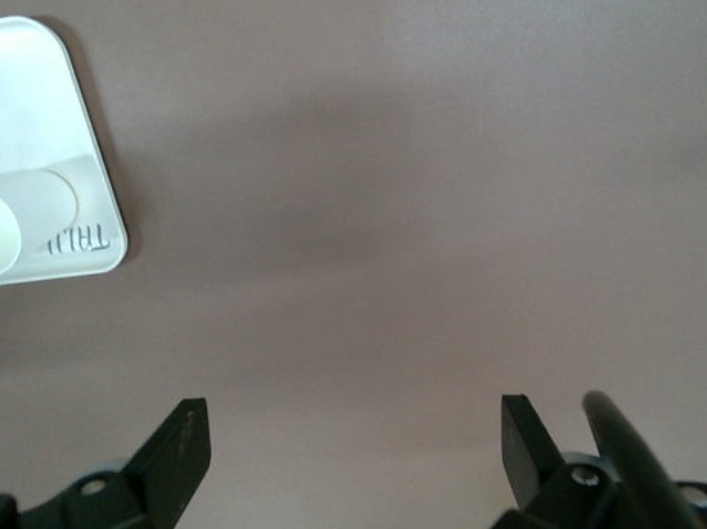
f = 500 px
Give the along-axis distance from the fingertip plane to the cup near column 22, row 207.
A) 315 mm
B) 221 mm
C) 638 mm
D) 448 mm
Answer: B) 221 mm
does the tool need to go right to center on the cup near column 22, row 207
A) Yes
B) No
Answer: B) No
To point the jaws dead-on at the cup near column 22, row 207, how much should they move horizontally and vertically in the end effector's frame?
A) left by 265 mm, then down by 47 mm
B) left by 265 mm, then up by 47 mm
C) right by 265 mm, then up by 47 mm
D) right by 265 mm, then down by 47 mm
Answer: B) left by 265 mm, then up by 47 mm
